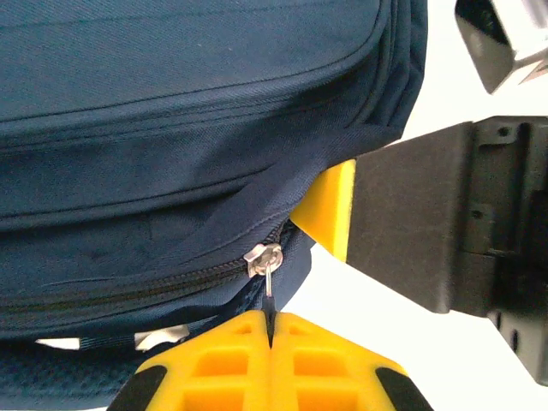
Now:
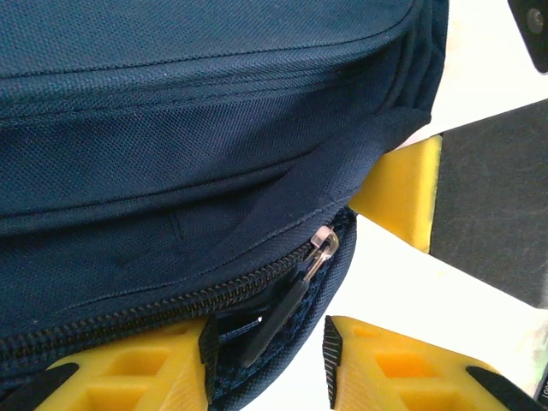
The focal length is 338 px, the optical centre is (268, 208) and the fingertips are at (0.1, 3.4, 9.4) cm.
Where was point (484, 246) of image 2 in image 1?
[390, 257]
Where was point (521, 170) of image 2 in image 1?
[420, 191]
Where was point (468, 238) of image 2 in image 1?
[378, 250]
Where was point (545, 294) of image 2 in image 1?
[439, 300]
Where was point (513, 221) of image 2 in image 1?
[413, 235]
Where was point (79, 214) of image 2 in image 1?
[67, 216]
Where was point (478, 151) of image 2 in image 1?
[385, 173]
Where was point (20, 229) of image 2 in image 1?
[22, 226]
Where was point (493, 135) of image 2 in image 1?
[397, 160]
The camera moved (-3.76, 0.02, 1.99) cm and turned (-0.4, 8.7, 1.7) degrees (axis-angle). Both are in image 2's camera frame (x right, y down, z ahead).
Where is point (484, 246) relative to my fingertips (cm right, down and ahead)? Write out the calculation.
Same point in image 1: (390, 257)
Lens distortion: small
Corrected for the turn = (390, 257) rotated by (0.4, -8.7, -1.7) degrees = (336, 250)
Disparity in x = 336 − 484 = -148 px
Pixels from centre = 336 − 268 = 68 px
Depth = (focal length × move right − pixels from centre × move ahead) / disparity = (338 × (-3.76) − 68 × 1.99) / (-148) = (-1270.88 − 135.32) / (-148) = -1406.2 / (-148) = 9.5 cm
Right of the camera = (x − centre x) × depth / focal length = (484 − 268) × 9.5 / 338 = 6.1 cm
Down from the camera = (y − centre y) × depth / focal length = (246 − 208) × 9.5 / 338 = 1.1 cm
From the fingertips = (right, down, depth) − fingertips = (6.1, 1.1, 9.5) − (0.1, 3.4, 9.4) = (6.0, -2.3, 0.1) cm
Between the fingers? no
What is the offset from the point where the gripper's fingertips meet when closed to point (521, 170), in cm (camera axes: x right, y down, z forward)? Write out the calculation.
Same point in image 1: (420, 191)
Lens distortion: small
Corrected for the turn = (420, 191) rotated by (0.4, -8.7, -1.7) degrees = (361, 186)
Disparity in x = 361 − 521 = -160 px
Pixels from centre = 361 − 268 = 93 px
Depth = (focal length × move right − pixels from centre × move ahead) / disparity = (338 × (-3.76) − 93 × 1.99) / (-160) = (-1270.88 − 185.07) / (-160) = -1455.95 / (-160) = 9.1 cm
Right of the camera = (x − centre x) × depth / focal length = (521 − 268) × 9.1 / 338 = 6.8 cm
Down from the camera = (y − centre y) × depth / focal length = (170 − 208) × 9.1 / 338 = -1.0 cm
From the fingertips = (right, down, depth) − fingertips = (6.8, -1.0, 9.1) − (0.1, 3.4, 9.4) = (6.7, -4.4, -0.3) cm
Between the fingers? no
